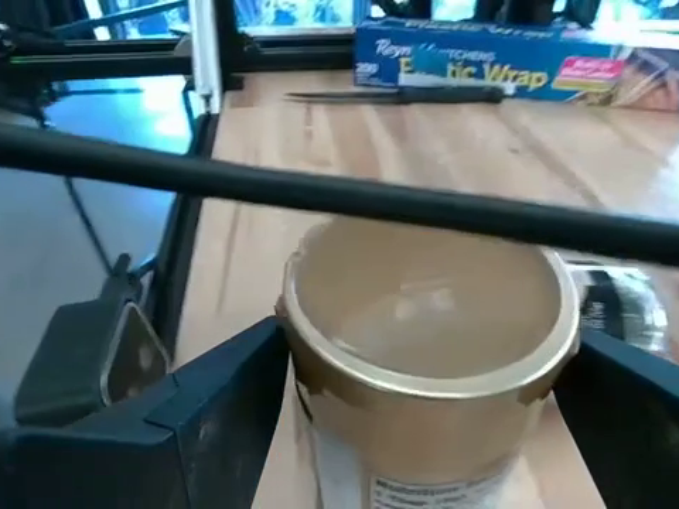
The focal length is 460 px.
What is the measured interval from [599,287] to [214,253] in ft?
0.664

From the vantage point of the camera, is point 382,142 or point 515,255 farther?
point 382,142

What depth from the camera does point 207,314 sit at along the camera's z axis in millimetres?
236

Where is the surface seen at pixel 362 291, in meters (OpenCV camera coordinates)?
(0.005, 0.008, 0.103)

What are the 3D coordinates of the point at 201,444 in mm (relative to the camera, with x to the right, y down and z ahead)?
(-20, 27, 67)

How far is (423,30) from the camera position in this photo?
44.0 centimetres

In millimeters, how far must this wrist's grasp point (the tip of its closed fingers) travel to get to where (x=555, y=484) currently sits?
105

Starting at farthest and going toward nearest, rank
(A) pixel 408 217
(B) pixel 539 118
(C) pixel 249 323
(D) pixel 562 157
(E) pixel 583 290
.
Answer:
(B) pixel 539 118
(D) pixel 562 157
(C) pixel 249 323
(E) pixel 583 290
(A) pixel 408 217

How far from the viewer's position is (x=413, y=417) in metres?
0.072

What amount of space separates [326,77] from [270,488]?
1.439ft

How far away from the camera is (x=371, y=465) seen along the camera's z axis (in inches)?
3.33

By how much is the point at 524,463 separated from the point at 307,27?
55.6cm

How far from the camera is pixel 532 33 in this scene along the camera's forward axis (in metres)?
0.427

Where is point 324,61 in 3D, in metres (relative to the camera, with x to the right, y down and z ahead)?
(-0.016, -0.217, 0.518)

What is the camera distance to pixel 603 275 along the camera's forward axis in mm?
163

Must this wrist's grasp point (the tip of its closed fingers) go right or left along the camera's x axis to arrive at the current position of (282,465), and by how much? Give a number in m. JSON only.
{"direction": "left", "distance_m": 0.040}

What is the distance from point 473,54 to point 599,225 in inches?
17.25

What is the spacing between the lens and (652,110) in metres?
0.430

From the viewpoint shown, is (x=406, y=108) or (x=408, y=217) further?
(x=406, y=108)

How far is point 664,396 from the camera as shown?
2.51 inches

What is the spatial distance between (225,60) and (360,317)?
0.477 m

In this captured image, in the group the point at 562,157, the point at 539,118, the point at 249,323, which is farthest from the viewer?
the point at 539,118

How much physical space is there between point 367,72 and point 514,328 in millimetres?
432

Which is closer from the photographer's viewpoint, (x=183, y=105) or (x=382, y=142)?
(x=382, y=142)

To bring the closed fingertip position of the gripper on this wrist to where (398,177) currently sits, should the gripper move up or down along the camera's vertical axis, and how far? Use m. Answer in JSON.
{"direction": "up", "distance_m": 0.076}

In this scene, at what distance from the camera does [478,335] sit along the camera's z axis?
96 mm

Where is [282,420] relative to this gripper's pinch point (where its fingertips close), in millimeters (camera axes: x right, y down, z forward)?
(-42, 49, 80)
